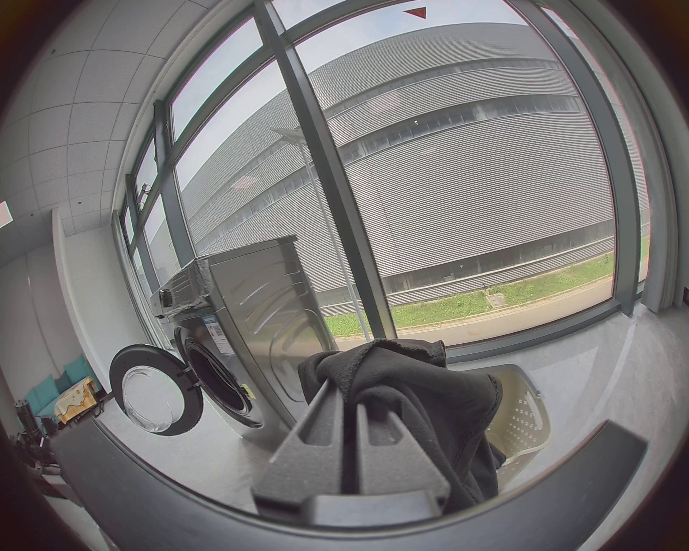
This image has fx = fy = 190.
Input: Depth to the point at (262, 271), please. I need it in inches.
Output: 19.7 inches.
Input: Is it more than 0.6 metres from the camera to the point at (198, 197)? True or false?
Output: True.
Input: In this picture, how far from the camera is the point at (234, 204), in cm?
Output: 106.6 centimetres.
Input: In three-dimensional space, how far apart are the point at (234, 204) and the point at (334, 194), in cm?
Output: 78.7 centimetres.
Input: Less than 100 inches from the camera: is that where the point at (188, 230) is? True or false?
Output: True.
